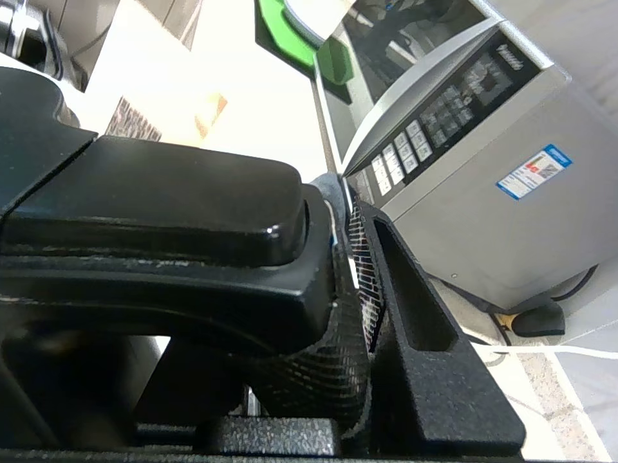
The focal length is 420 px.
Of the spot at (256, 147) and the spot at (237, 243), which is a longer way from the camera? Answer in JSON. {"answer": "spot at (256, 147)"}
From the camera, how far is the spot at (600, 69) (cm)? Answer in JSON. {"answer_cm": 73.4}
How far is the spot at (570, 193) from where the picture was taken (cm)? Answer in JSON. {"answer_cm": 48.3}
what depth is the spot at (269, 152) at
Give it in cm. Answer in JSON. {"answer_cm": 56.0}
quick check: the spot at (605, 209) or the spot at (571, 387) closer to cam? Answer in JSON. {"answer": "spot at (605, 209)"}
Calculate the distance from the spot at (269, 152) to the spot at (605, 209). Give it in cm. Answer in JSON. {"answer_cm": 40.8}
